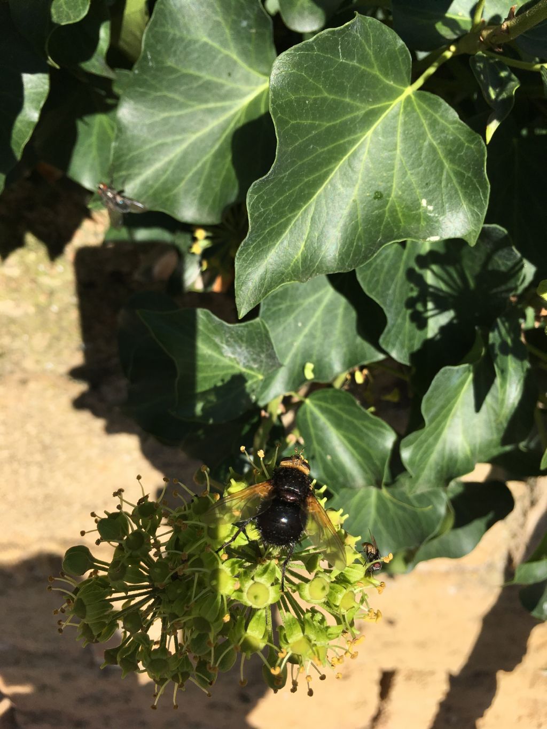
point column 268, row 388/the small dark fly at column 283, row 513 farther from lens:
Point column 268, row 388.
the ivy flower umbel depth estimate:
15.5 centimetres.
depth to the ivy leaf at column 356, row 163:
17.3 centimetres.
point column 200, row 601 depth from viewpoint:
15.7 centimetres.
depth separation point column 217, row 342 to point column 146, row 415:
3.5 centimetres.
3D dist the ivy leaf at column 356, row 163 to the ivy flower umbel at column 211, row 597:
7.9 centimetres.
